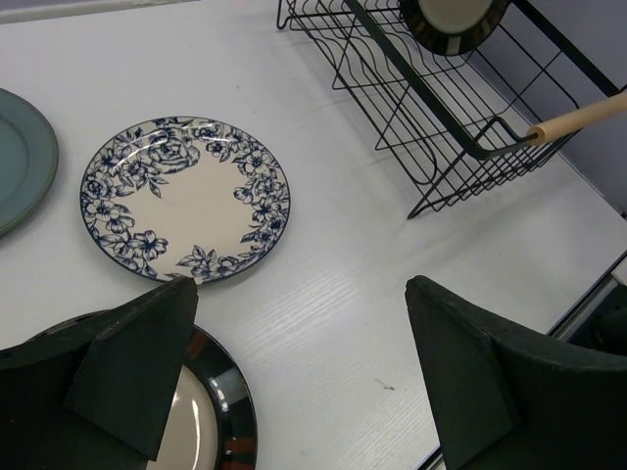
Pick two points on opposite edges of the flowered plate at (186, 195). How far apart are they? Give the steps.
Physical size ~ 21.3 cm
Edges: (80, 194), (289, 204)
Size in pixels = sqrt((289 - 80)**2 + (204 - 194)**2) = 209 px
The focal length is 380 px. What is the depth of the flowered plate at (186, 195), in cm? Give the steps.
Depth = focal length * physical size / size in pixels = 380 * 21.3 / 209 = 38.7 cm
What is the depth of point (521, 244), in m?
0.539
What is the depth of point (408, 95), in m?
0.634
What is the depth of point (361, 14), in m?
0.430
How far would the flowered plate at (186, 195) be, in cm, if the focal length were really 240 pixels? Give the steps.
Depth = focal length * physical size / size in pixels = 240 * 21.3 / 209 = 24.5 cm
